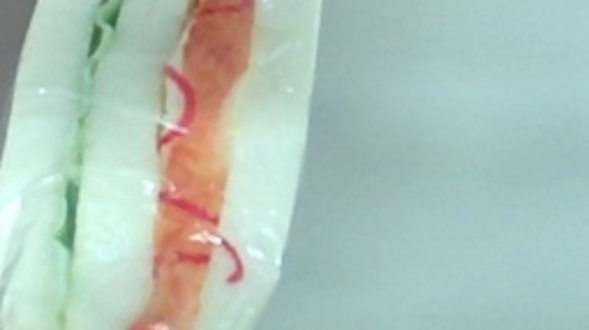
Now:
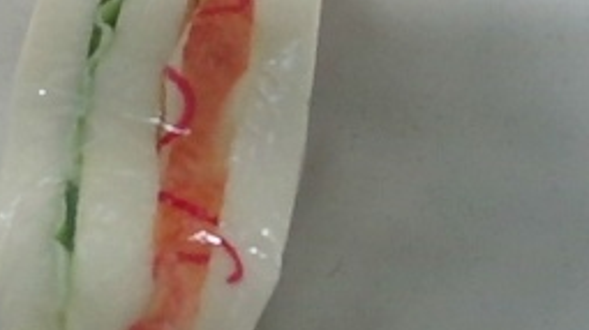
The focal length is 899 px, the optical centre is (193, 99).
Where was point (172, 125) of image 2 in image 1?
moved
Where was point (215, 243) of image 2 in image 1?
moved
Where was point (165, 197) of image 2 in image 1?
moved
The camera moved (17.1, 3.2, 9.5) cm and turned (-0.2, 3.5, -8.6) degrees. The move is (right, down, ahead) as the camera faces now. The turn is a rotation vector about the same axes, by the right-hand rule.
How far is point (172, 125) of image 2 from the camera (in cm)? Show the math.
Match in image 1: it moved, so can't triangulate
Depth by eye ≈ 13.7 cm
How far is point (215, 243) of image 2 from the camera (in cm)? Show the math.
Match in image 1: it moved, so can't triangulate
Depth by eye ≈ 12.9 cm
